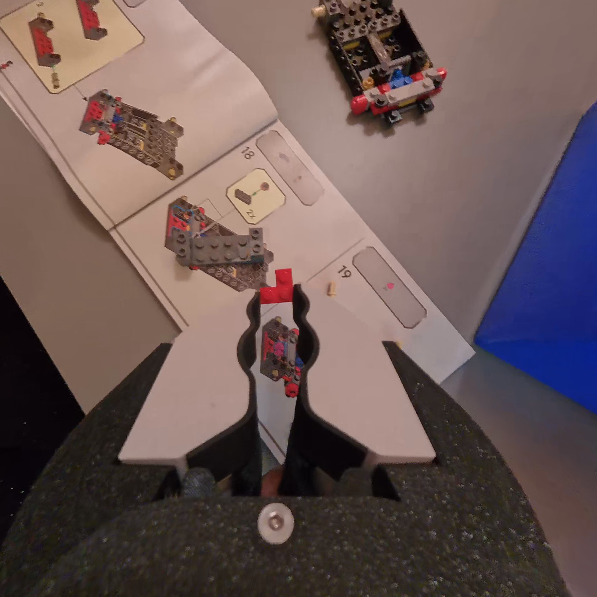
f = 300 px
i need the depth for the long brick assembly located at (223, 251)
0.177 m.

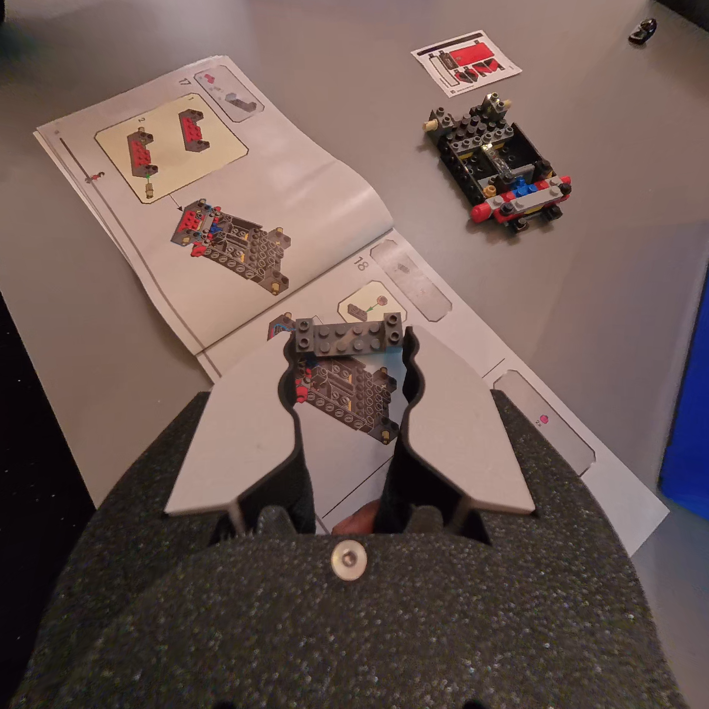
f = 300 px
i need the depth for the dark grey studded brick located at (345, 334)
0.144 m.

